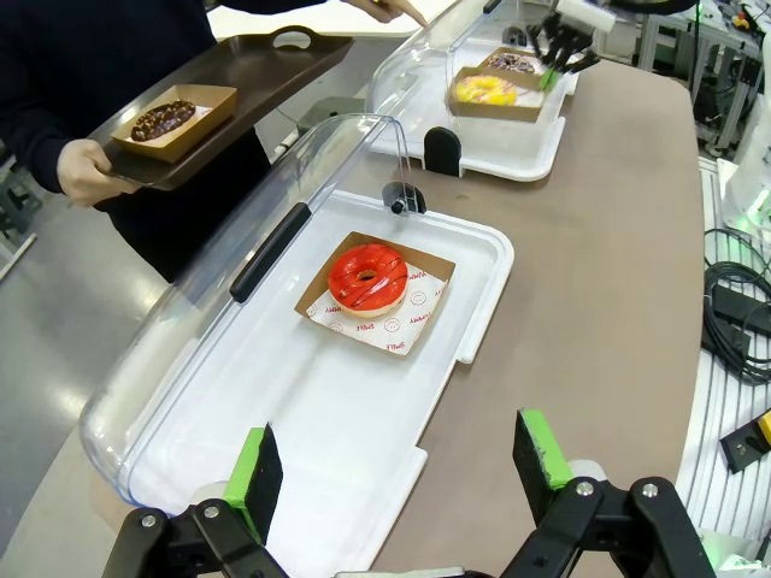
The red donut at (368,277) width?
A. 0.044 m
B. 0.090 m
B.
If I'm looking through this camera, how far away is the white tray at (349,406)?
A. 0.225 m
B. 0.439 m
B.
